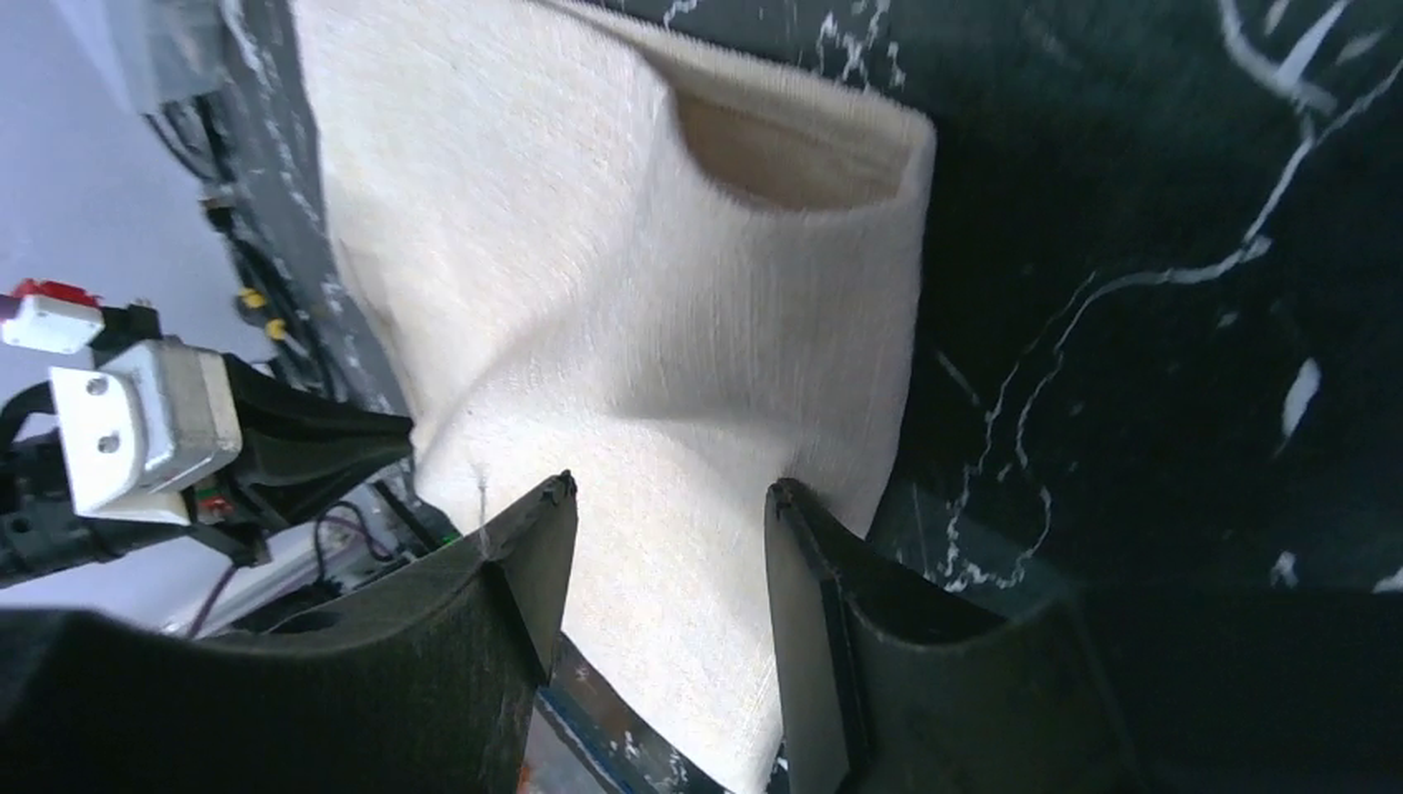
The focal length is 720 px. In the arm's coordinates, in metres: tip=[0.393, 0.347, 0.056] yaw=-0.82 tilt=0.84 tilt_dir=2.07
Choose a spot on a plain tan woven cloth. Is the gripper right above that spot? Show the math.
Plain tan woven cloth: pixel (626, 205)
Spot straight below the gripper: (777, 414)
Offset right in the picture ≈ -0.041 m
Offset up in the picture ≈ 0.041 m
Picture right, in the arm's axes = (cos(yaw), sin(yaw)) = (cos(-0.82), sin(-0.82)) = (0.682, -0.731)
Picture up, in the arm's axes = (-sin(yaw), cos(yaw)) = (0.731, 0.682)
Move = offset right × picture right + offset up × picture up = -0.041 × (0.682, -0.731) + 0.041 × (0.731, 0.682) = (0.002, 0.058) m
Target = tip + move = (0.393, 0.347) + (0.002, 0.058) = (0.395, 0.405) m
Length of the move = √(0.002² + 0.058²) = 0.058 m
Lined up (within 0.02 m)? 0.058 ≥ 0.02, so no
